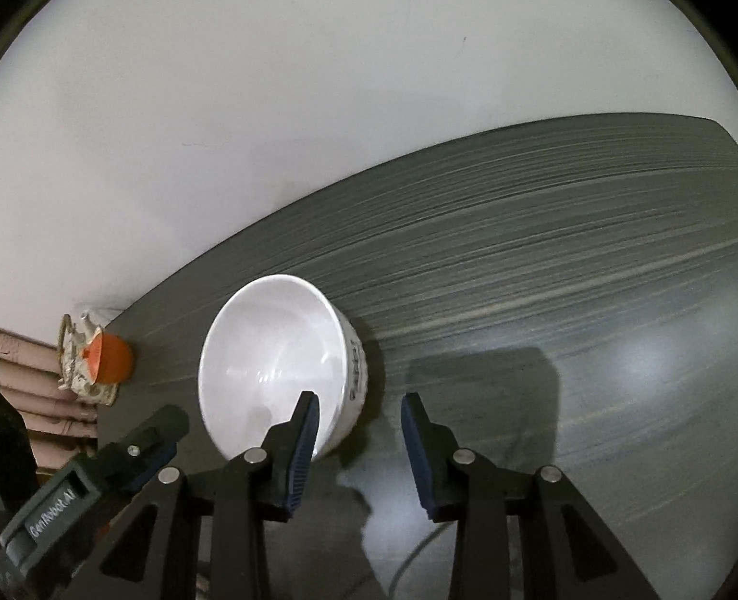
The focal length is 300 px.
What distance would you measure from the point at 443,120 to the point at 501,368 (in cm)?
19.5

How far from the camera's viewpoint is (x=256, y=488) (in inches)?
2.49

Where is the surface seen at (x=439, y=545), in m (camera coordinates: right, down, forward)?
(0.045, 0.151, 0.134)

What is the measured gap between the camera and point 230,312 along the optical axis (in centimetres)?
19.1

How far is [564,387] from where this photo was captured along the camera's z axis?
5.46 inches

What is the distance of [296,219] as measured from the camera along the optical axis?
258 mm

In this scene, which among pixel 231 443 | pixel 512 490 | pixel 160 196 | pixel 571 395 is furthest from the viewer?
pixel 160 196

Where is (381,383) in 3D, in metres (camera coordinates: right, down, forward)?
(0.008, 0.053, 0.183)

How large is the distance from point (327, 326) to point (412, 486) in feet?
0.386

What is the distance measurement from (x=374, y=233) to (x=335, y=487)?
0.184 m

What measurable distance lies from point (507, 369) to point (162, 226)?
1.188 ft

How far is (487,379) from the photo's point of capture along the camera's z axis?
0.159 metres

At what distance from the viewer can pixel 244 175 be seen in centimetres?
24.2

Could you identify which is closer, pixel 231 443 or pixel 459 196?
pixel 231 443

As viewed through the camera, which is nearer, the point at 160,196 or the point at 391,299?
the point at 391,299

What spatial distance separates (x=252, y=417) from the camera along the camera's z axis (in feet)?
0.631

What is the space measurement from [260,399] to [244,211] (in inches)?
7.54

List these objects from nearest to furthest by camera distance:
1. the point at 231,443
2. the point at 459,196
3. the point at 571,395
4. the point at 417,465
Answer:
the point at 417,465, the point at 571,395, the point at 231,443, the point at 459,196

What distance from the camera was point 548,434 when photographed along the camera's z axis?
13.4cm

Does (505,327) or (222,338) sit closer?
(505,327)

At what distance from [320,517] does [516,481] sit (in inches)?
6.45

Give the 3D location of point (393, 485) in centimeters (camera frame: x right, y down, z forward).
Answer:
(1.6, 11.5, 15.8)

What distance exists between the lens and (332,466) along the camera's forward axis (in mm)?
177
